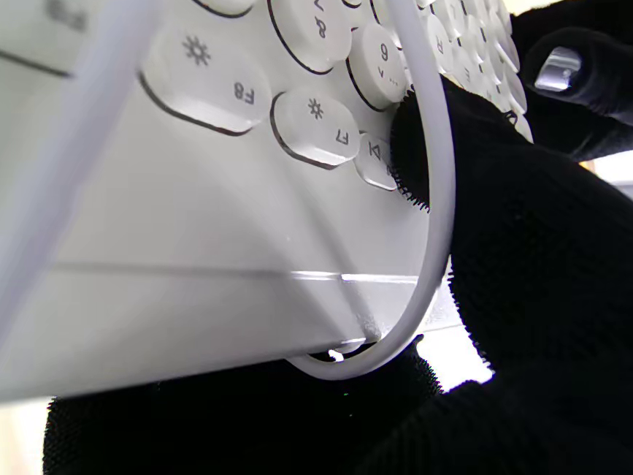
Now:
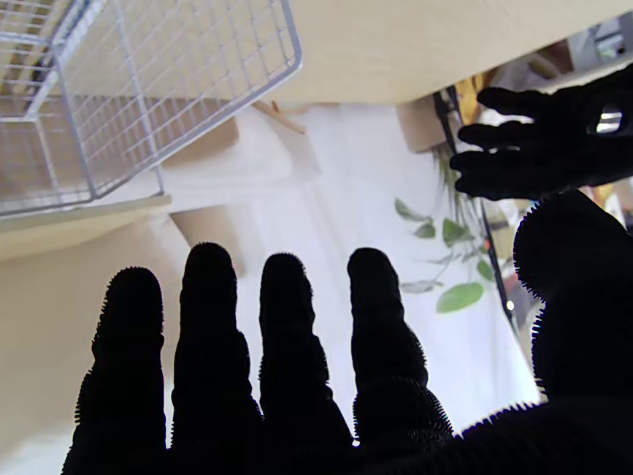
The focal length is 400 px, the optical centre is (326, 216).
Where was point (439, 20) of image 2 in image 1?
out of view
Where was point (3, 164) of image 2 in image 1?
hidden
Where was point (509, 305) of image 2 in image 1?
hidden
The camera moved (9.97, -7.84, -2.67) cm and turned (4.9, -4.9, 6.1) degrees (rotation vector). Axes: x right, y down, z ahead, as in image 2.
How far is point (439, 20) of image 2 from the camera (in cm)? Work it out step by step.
Same point in image 1: out of view, so can't triangulate
Depth ≈ 54.9 cm
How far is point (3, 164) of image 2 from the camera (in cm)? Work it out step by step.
Same point in image 1: hidden, so can't triangulate
Depth ≈ 42.6 cm
